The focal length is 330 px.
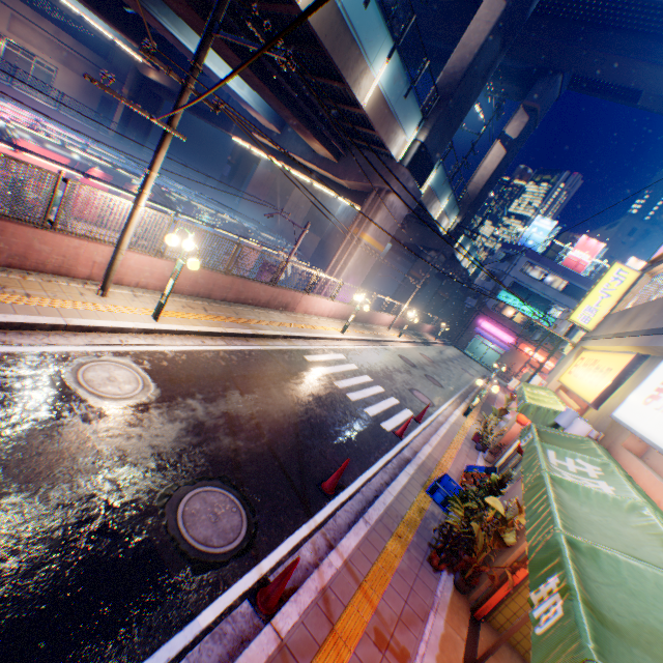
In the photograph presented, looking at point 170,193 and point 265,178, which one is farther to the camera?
point 265,178

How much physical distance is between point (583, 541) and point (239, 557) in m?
4.13

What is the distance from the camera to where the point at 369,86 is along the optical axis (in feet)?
46.6

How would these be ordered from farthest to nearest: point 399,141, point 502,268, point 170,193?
1. point 502,268
2. point 170,193
3. point 399,141

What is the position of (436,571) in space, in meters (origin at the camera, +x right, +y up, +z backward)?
(1.94, -4.43, -6.13)

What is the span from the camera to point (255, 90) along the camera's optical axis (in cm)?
1611

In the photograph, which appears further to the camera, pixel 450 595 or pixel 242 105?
pixel 242 105

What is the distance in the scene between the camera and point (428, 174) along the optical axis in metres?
20.9

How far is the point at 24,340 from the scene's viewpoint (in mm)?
5793

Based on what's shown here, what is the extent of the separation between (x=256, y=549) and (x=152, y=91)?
43063 mm

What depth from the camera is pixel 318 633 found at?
13.4 feet

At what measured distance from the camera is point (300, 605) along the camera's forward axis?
4.26 m

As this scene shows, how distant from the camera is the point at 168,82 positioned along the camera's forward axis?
95.0 ft

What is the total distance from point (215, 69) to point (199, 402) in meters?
19.0

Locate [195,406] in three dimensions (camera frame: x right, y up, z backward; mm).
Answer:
(-2771, -1528, -6742)

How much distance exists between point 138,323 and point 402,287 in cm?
2659

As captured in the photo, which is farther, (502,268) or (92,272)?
(502,268)

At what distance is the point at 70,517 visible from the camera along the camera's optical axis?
3906 millimetres

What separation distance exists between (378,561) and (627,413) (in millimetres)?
4578

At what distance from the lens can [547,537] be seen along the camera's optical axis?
7.91ft

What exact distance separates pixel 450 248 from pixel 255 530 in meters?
32.5

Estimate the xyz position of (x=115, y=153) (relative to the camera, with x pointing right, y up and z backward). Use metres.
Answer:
(-14.53, 11.95, -22.30)

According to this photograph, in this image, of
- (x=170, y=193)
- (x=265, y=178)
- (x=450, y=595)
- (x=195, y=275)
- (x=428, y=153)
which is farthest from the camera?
(x=265, y=178)
